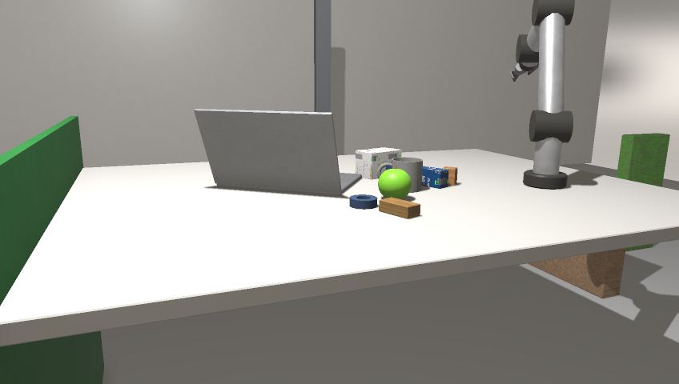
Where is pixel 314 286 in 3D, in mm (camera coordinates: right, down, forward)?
(-35, 133, 696)

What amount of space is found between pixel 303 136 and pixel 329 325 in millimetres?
1086

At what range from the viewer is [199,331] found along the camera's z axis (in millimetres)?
1926

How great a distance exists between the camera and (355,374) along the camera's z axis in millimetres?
1653

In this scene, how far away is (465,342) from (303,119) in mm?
1196

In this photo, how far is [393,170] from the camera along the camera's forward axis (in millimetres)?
1134

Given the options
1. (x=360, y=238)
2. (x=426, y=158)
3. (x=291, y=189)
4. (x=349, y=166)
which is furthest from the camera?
(x=426, y=158)

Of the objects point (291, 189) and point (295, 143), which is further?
point (291, 189)

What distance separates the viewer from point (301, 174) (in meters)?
1.191

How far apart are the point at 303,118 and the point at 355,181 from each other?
29.2cm

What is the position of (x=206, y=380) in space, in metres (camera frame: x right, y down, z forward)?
(-0.432, 0.615, 1.614)

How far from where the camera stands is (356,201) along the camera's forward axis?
3.501ft

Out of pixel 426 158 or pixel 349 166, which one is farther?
pixel 426 158

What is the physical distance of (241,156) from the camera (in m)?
1.208

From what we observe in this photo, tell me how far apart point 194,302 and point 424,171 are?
0.808 meters

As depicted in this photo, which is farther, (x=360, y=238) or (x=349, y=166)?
(x=349, y=166)

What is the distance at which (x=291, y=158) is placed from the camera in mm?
1172

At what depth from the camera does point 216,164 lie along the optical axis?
48.95 inches

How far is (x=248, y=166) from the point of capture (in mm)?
1219

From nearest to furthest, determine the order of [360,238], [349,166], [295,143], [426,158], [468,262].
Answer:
[468,262]
[360,238]
[295,143]
[349,166]
[426,158]

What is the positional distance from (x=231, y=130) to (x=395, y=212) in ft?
1.454

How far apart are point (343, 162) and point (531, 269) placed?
1.447 m

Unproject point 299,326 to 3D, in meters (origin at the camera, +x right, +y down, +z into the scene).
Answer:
(-0.158, 0.536, 1.978)
